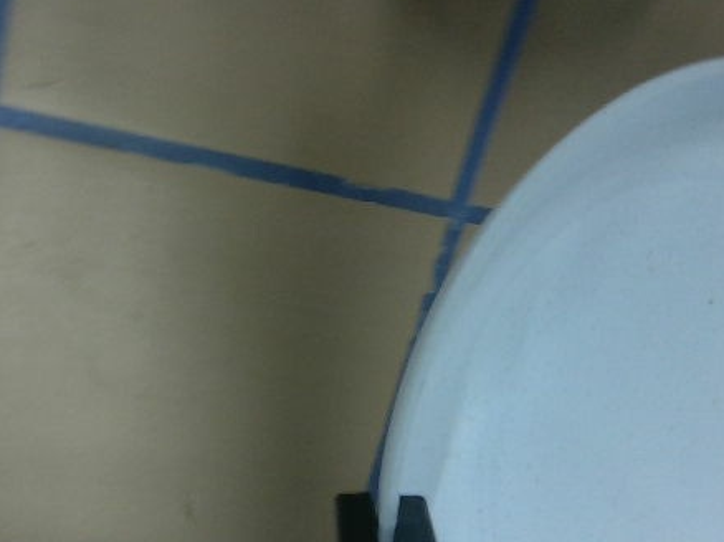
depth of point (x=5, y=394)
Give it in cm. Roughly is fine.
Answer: ~39 centimeters.
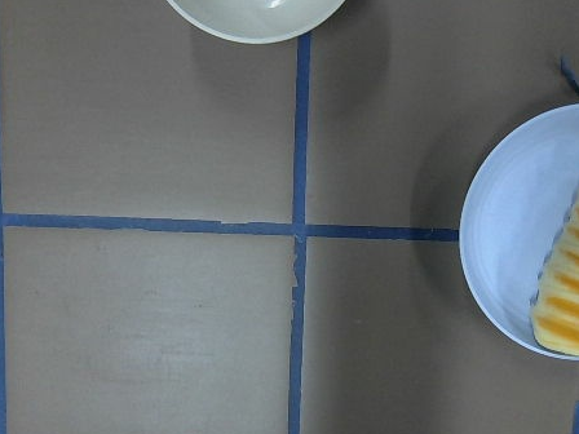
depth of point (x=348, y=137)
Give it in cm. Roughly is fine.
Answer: ~48 centimeters.
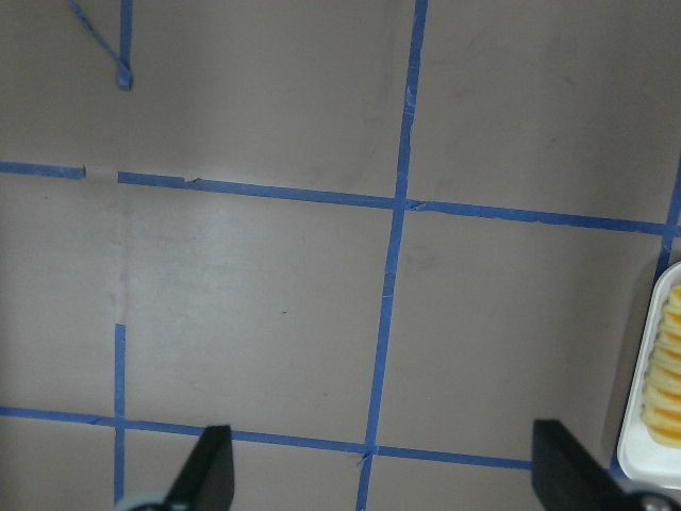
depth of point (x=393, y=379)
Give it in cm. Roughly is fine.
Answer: ~47 centimeters.
